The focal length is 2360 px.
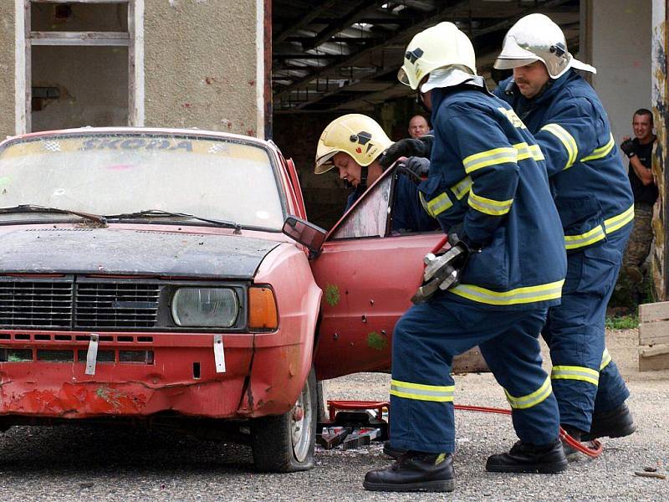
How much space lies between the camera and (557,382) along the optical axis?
1074 centimetres

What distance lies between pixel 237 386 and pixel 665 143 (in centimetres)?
1541

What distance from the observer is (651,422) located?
1399 cm

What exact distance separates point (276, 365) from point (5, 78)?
12095 mm

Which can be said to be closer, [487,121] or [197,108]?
[487,121]

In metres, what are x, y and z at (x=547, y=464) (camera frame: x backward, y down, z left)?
(-10.08, 0.91, -0.91)

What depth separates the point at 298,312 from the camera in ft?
30.8

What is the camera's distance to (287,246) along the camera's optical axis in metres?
10.1

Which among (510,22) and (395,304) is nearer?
(395,304)

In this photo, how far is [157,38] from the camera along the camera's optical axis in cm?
2072

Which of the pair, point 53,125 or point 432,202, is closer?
point 432,202

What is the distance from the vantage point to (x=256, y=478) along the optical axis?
31.1ft

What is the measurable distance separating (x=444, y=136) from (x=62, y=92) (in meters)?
14.4

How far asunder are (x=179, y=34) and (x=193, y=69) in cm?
33

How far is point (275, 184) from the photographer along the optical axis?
11297 mm

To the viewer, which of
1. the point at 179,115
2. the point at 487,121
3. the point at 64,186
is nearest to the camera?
the point at 487,121

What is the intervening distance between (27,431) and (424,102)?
148 inches

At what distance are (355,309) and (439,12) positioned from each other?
2601 cm

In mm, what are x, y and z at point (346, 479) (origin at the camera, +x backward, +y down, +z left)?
(-9742, 944, -50)

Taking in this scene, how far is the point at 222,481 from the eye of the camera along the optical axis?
9.34 meters

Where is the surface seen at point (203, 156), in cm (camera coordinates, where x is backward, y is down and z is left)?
(-1133, -45, 63)

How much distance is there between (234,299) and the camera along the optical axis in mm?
8836

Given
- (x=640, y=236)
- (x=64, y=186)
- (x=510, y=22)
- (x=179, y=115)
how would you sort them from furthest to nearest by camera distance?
1. (x=510, y=22)
2. (x=640, y=236)
3. (x=179, y=115)
4. (x=64, y=186)
